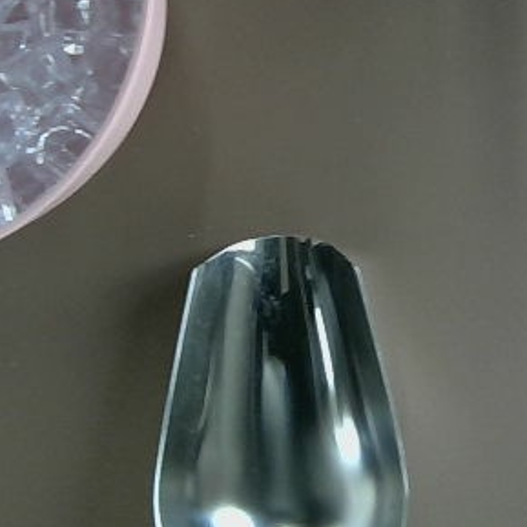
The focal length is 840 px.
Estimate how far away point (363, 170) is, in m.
0.361
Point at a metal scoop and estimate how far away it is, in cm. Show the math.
Pixel: (279, 485)
Opposite edges: (165, 413), (392, 413)
Size in the image = 392 - 165 = 227 px
True size ≈ 9.0 cm
Depth = focal length * true size / size in the image = 840 * 9.0 / 227 = 33.3 cm
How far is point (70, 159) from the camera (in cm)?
30.6
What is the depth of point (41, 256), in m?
0.377
